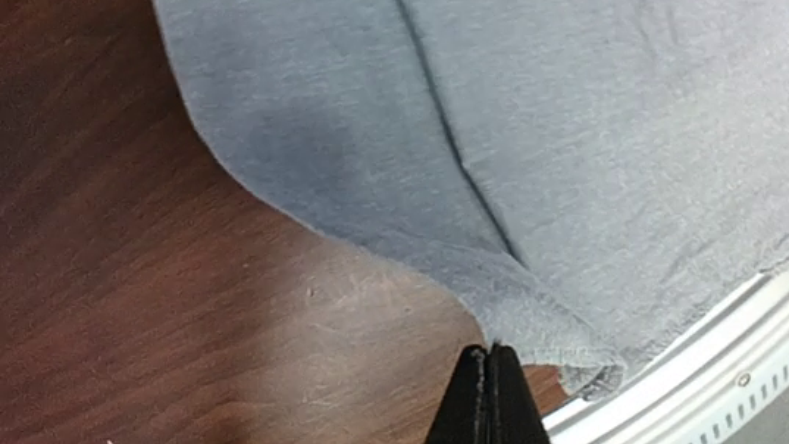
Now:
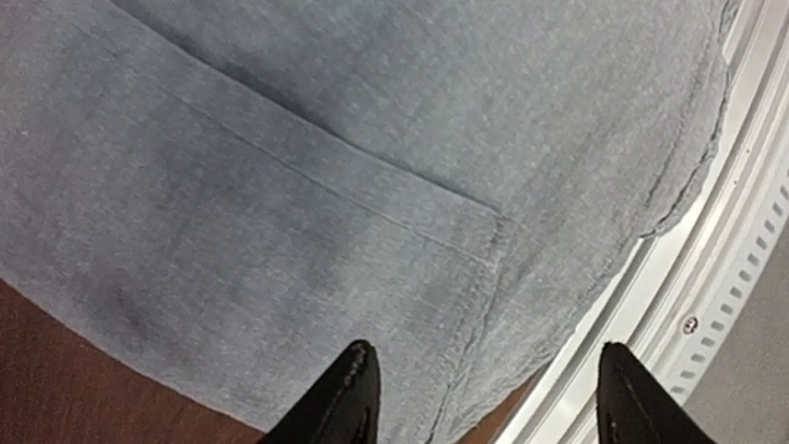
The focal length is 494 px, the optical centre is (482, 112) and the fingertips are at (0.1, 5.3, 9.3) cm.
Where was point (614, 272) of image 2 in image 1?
[736, 289]
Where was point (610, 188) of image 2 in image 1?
[761, 226]
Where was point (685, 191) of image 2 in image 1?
out of view
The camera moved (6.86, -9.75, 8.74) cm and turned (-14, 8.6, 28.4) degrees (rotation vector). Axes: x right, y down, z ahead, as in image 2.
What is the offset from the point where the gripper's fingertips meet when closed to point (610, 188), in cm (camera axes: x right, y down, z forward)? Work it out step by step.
In image 1: (761, 226)
Lens distortion: large, but it mostly cancels out here
Corrected for the turn = (761, 226) rotated by (14, -8.6, -28.4) degrees = (664, -14)
Disparity in y = -14 - 188 = -202 px
Pixels from centre = -14 - 112 = -126 px
Depth = (focal length * move down - pixels from centre * move ahead) / disparity = (494 * (-9.75) - (-126) * 8.74) / (-202) = (-4816.5 - (-1101.24)) / (-202) = -3715.26 / (-202) = 18.4 cm
Right of the camera = (x - centre x) * depth / focal length = (610 - 482) * 18.4 / 494 = 4.8 cm
Down from the camera = (y - centre y) * depth / focal length = (188 - 112) * 18.4 / 494 = 2.8 cm
From the fingertips = (right, down, depth) - fingertips = (4.8, 2.8, 18.4) - (0.1, 5.3, 9.3) = (4.7, -2.5, 9.1) cm
Between the fingers? no
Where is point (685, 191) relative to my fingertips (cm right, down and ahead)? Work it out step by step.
In image 1: out of view, so can't triangulate
Depth by eye: about 18.3 cm
Right of the camera: about 8.0 cm
Down from the camera: about 3.1 cm
From the fingertips = (right, down, depth) - fingertips = (8.0, 3.1, 18.3) - (0.1, 5.3, 9.3) = (7.9, -2.2, 9.0) cm
Between the fingers? no
